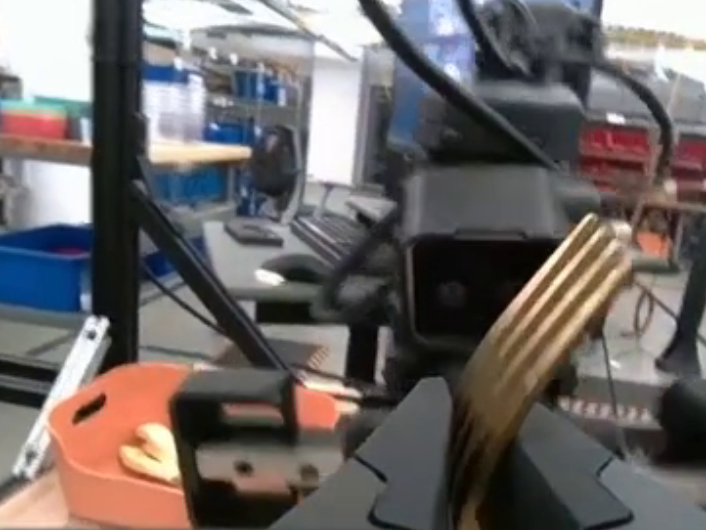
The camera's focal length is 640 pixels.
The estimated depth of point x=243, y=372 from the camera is 7.6 inches.
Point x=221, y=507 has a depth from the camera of 7.5 inches.
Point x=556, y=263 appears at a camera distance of 3.5 inches.
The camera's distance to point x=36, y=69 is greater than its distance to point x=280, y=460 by 137.9 inches.
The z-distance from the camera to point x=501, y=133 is 8.5 inches.
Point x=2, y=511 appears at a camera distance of 19.3 inches.
